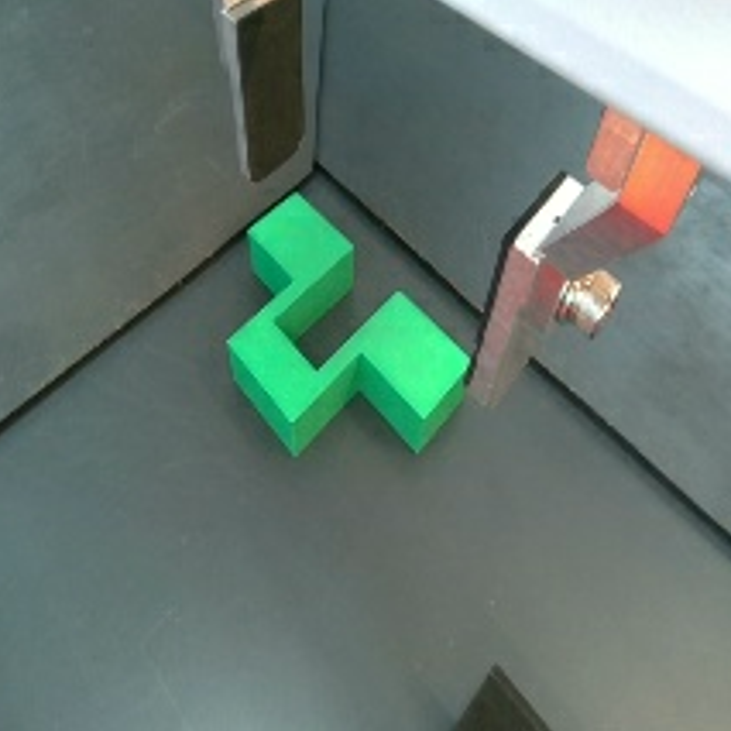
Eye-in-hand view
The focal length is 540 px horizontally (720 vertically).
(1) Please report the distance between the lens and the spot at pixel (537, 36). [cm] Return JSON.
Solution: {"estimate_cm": 7.2}
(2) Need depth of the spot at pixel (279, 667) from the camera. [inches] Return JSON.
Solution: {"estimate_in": 10.6}
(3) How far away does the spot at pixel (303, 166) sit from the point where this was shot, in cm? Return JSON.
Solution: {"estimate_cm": 42.7}
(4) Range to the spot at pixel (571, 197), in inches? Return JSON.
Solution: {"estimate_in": 4.5}
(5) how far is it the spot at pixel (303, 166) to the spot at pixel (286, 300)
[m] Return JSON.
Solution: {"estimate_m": 0.125}
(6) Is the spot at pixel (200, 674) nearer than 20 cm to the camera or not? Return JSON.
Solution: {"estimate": false}
